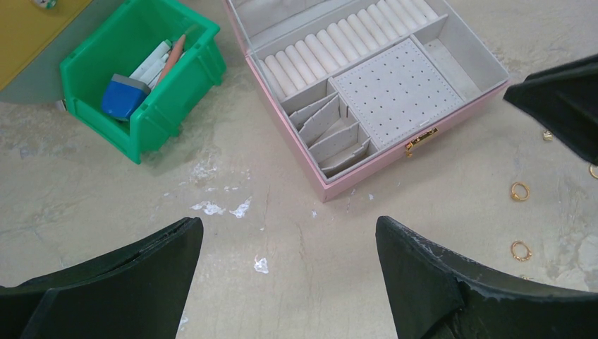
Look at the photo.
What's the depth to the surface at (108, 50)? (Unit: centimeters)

Roughly 36 centimeters

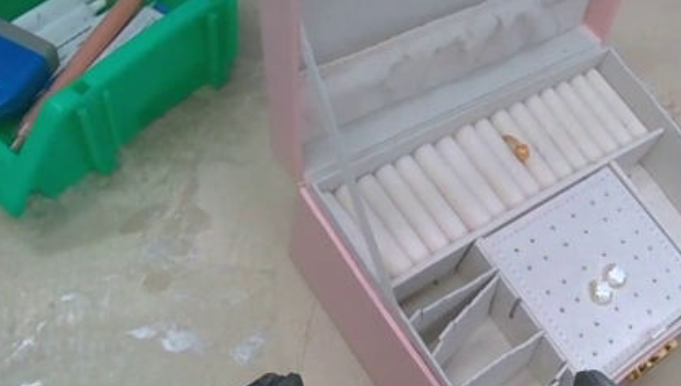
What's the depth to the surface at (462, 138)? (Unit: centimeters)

Roughly 40 centimeters

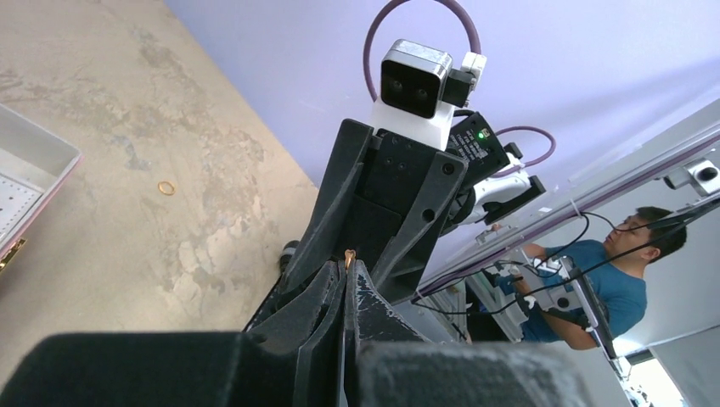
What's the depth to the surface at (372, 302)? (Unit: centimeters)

Roughly 10 centimeters

